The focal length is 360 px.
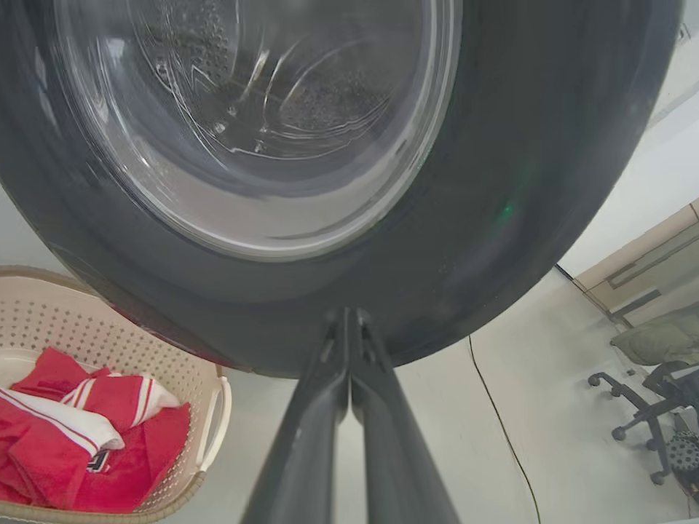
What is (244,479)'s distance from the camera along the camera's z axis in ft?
1.664

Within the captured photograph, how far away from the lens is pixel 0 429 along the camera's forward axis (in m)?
0.282

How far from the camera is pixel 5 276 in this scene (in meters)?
0.336

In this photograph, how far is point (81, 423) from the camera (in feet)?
1.108

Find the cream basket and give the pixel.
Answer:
[22, 327]

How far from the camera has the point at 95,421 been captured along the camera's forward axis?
0.348 m

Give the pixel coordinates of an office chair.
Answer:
(684, 378)

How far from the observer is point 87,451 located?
32.9cm
